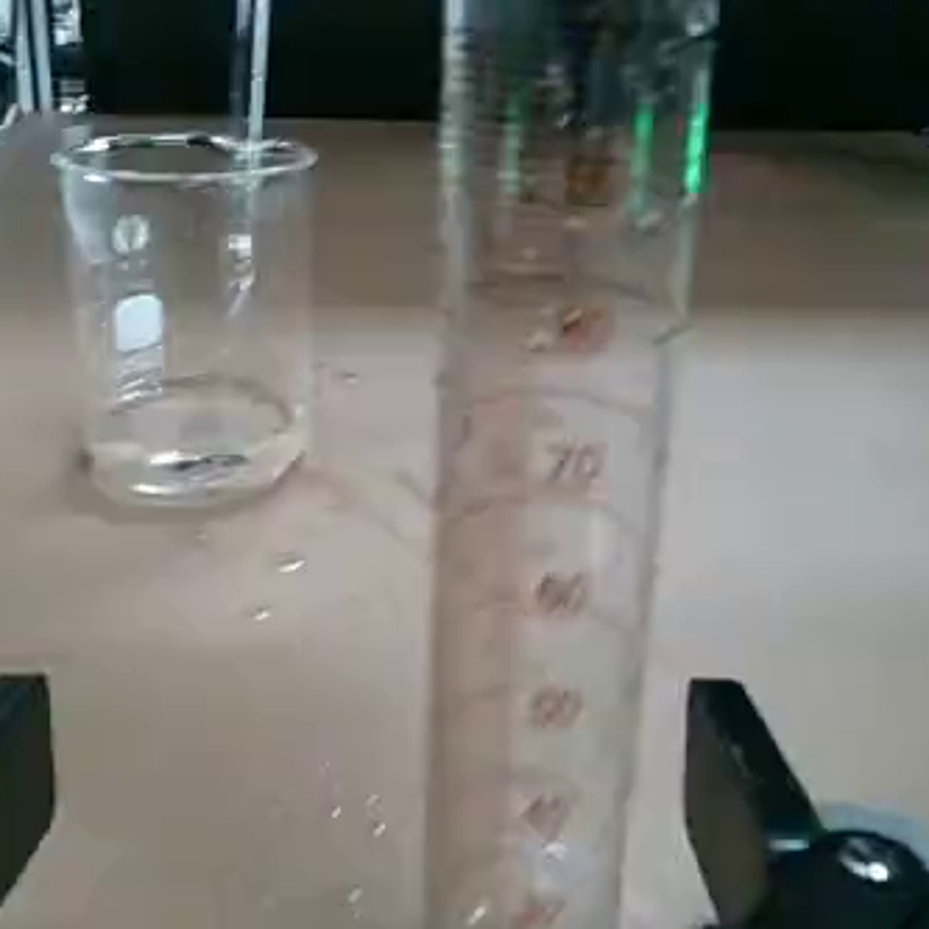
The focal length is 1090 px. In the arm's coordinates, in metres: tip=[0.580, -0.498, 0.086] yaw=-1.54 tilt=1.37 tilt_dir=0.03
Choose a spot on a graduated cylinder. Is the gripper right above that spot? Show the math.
Graduated cylinder: pixel (581, 358)
Spot straight below the gripper: below the picture
Offset right in the picture: about 0.026 m
Offset up in the picture: about -0.012 m, ignoring height (the point only appears above the landing spot because of the viewpoint)
Picture right, in the arm's axes = (cos(yaw), sin(yaw)) = (cos(-1.54), sin(-1.54)) = (0.031, -1.000)
Picture up, in the arm's axes = (-sin(yaw), cos(yaw)) = (1.000, 0.031)
Move = offset right * picture right + offset up * picture up = 0.026 * (0.031, -1.000) + (-0.012) * (1.000, 0.031) = (-0.011, -0.026) m
New position = tip + move = (0.580, -0.498) + (-0.011, -0.026) = (0.569, -0.524) m
Length of the move = sqrt((-0.011)^2 + (-0.026)^2) = 0.028 m
Lined up (within 0.02 m)? 0.028 >= 0.02, so no
